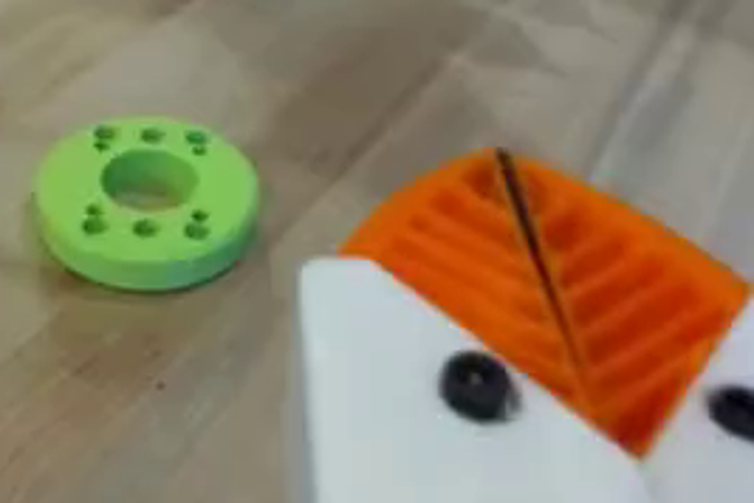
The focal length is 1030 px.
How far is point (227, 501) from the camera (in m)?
0.320
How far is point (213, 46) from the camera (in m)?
0.525
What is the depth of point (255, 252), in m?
0.410
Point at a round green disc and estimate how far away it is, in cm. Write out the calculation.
Pixel: (148, 182)
Opposite edges: (35, 203), (258, 203)
Span in pixels = 258 - 35 = 223 px
Real span: about 8.6 cm
Distance = focal length * real span / span in pixels = 1030 * 8.6 / 223 = 39.7 cm
